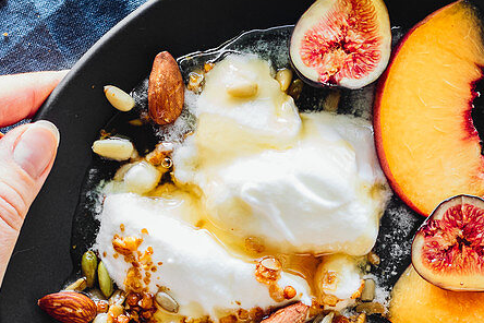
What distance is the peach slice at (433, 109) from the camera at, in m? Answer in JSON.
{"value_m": 0.404}
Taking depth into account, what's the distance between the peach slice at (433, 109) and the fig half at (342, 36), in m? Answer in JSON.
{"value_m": 0.036}
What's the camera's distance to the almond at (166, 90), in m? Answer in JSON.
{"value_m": 0.403}
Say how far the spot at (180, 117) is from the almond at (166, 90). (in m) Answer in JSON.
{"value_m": 0.013}
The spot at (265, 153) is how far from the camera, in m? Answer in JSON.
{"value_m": 0.405}
